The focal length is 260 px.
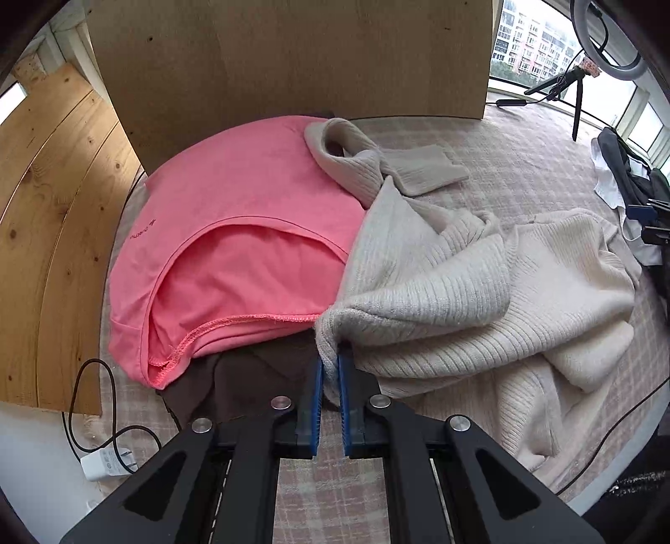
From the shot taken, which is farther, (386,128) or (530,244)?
(386,128)

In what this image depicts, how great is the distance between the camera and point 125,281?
162mm

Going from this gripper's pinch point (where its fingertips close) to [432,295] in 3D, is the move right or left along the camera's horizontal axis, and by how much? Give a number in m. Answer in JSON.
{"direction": "right", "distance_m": 0.048}

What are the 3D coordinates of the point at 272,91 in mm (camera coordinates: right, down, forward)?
(-75, -239, 249)

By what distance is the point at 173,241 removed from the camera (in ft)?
0.53

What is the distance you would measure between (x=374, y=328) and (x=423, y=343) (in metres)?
0.04

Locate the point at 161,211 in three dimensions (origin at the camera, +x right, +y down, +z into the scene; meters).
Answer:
(-0.147, -0.062, 0.179)

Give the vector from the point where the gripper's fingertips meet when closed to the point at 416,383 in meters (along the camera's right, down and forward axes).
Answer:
(0.048, 0.023, 0.004)

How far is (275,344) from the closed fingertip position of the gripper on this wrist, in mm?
50

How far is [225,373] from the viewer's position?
157 mm

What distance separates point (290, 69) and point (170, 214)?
22.6cm

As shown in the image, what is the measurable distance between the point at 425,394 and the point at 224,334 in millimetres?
145

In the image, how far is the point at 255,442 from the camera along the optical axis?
0.196ft

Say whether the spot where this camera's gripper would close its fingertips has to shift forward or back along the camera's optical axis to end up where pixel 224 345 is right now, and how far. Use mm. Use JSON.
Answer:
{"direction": "forward", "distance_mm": 27}

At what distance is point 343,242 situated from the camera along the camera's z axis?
0.17 m

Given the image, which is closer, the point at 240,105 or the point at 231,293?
the point at 231,293

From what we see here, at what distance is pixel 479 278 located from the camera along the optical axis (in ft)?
0.41

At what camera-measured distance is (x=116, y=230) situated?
259 mm

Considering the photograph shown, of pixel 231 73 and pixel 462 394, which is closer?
pixel 462 394

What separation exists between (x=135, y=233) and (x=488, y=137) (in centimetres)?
43.8

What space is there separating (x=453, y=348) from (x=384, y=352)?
1.57 inches

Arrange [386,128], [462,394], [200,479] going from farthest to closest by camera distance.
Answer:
[386,128] > [462,394] > [200,479]

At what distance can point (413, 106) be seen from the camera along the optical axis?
28.7cm

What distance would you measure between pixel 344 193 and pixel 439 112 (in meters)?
0.26

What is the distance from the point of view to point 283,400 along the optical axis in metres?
0.08

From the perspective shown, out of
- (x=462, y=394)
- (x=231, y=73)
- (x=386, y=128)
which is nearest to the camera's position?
(x=462, y=394)

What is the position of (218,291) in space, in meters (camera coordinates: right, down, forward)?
(-0.078, 0.006, 0.163)
